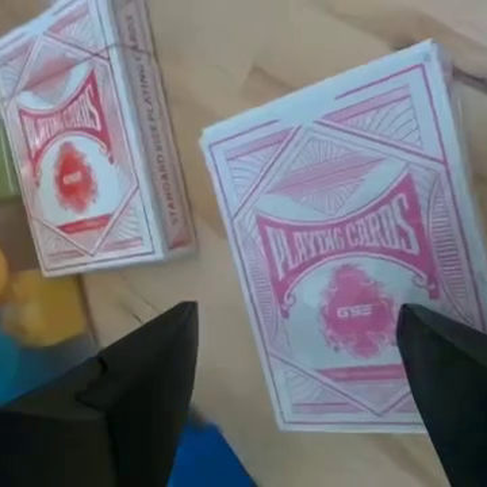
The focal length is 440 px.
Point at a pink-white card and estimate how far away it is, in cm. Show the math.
Pixel: (338, 171)
Endpoints: (318, 84), (414, 431)
Apparent size = √((414 - 318)² + (431 - 84)²) = 360 px
Actual size ≈ 9.9 cm
Distance from the camera = focal length · actual size / apparent size = 440 · 9.9 / 360 = 12.1 cm
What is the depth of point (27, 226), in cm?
18.1
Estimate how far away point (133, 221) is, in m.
0.148
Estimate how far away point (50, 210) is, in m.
0.167
